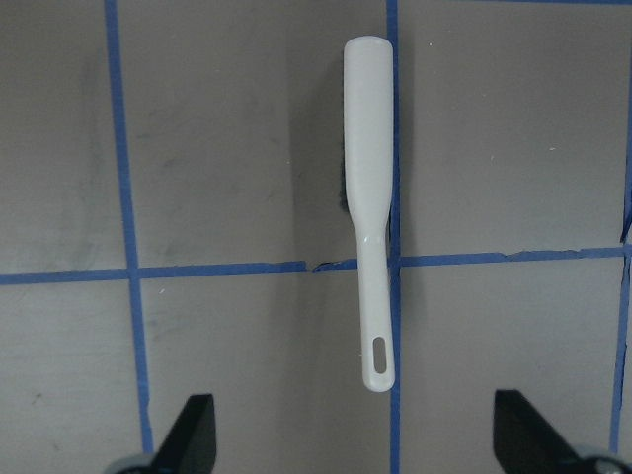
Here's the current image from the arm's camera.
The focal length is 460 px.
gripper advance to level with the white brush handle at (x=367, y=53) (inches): 8
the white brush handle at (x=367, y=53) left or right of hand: right
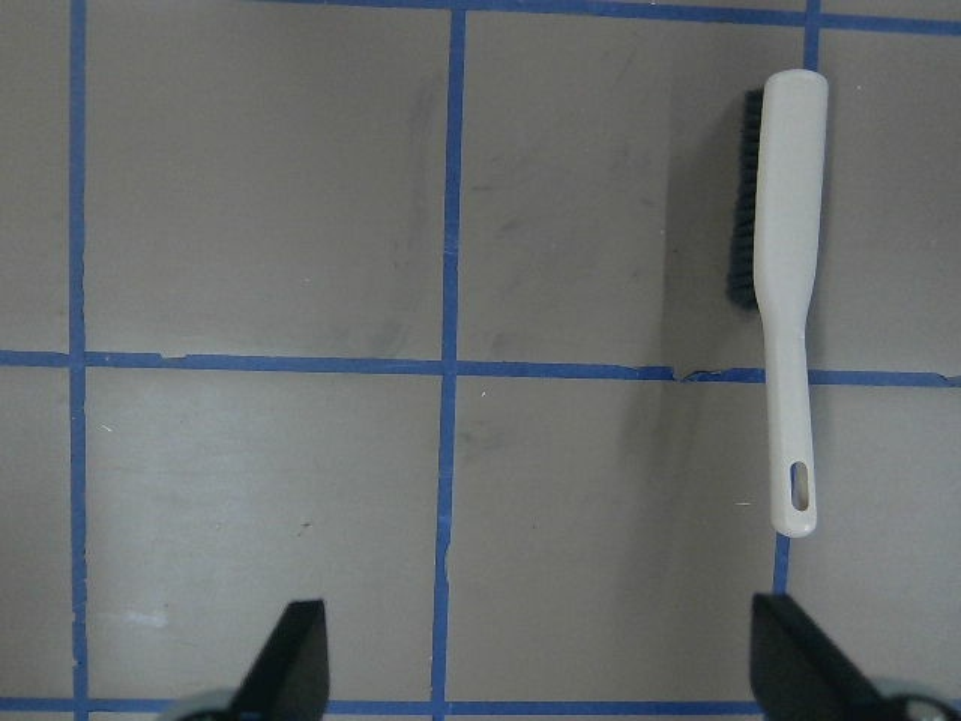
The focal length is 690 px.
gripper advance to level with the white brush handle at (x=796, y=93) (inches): 11
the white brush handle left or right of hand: right
